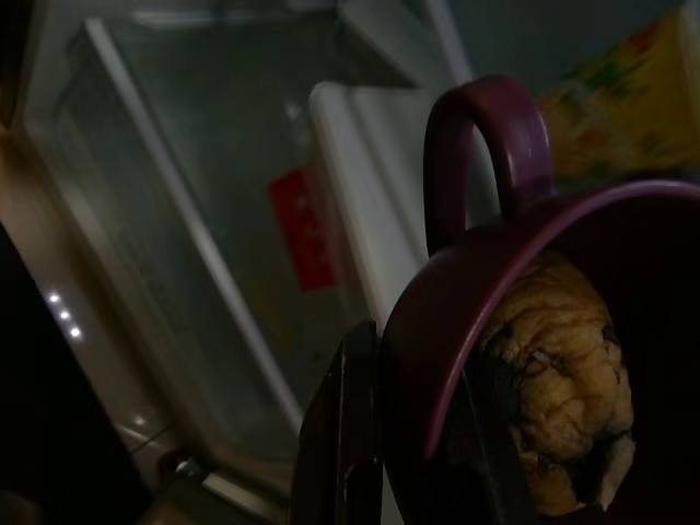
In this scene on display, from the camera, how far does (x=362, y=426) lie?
6.9 cm

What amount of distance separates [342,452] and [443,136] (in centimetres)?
6.8

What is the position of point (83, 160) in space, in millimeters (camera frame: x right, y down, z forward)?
(-301, -109, 498)

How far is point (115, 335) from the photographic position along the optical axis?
595 millimetres

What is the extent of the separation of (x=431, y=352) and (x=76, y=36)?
42.6 cm

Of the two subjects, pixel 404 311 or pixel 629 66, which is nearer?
pixel 404 311

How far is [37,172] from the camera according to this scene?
0.54m

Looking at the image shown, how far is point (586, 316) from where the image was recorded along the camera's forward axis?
0.09 m

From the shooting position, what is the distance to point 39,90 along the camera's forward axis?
0.43 meters

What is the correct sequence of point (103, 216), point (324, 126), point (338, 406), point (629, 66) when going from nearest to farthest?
point (338, 406), point (629, 66), point (324, 126), point (103, 216)

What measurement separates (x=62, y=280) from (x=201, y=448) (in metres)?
0.29

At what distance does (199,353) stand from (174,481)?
17.4 cm

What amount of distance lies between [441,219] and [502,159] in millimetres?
28

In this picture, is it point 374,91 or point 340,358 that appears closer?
point 340,358

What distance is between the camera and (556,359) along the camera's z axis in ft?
0.30

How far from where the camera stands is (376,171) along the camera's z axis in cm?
35.1

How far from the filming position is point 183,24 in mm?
416

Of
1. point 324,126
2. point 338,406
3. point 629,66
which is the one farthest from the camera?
point 324,126

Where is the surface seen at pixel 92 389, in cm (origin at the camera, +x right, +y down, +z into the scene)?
(-33.3, 17.2, 56.8)

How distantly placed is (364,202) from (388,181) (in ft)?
0.11

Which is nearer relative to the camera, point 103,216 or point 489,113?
point 489,113

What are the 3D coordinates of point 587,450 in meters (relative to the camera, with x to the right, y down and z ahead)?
(0.050, 0.041, 0.093)

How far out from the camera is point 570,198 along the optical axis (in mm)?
75
